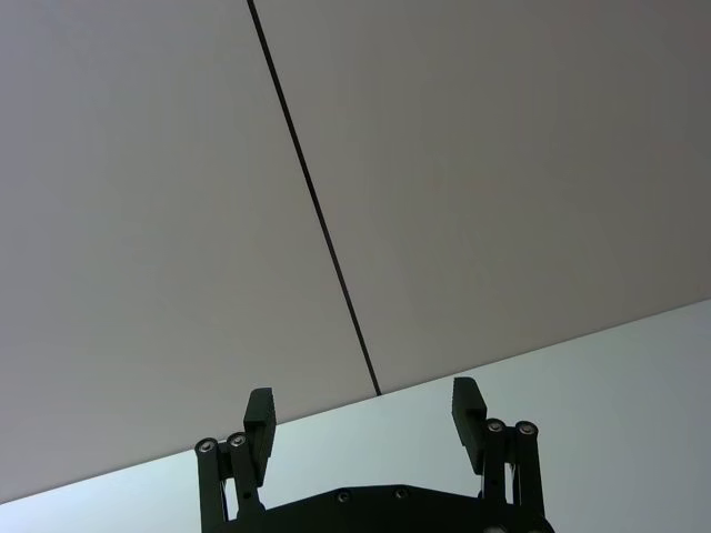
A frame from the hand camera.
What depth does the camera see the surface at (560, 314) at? ~40.6 centimeters
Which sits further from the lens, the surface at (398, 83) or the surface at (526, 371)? the surface at (526, 371)
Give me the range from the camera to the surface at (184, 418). ~42.4 centimeters
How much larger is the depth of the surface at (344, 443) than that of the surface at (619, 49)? ~8.5 centimeters
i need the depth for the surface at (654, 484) ~30.3 centimeters
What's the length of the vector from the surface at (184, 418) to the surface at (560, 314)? ~37.2 centimeters
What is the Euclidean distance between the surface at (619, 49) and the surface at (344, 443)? ~38.3 centimeters
